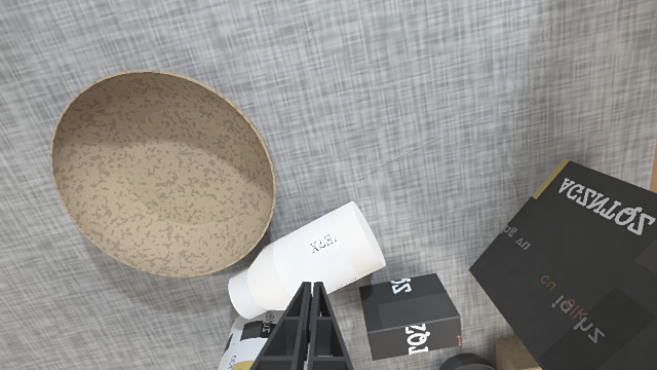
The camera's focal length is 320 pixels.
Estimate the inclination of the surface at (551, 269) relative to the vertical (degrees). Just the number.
0
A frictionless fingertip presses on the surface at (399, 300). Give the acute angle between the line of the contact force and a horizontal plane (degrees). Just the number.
0
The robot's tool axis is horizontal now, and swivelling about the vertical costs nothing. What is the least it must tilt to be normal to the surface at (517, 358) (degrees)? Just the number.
0
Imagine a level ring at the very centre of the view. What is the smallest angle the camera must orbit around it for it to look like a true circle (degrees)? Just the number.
20
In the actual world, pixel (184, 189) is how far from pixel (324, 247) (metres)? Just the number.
0.09
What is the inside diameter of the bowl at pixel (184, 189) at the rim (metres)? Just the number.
0.11
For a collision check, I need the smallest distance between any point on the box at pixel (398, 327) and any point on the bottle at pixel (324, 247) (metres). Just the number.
0.03
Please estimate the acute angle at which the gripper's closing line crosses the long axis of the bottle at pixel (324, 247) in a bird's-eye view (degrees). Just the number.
29
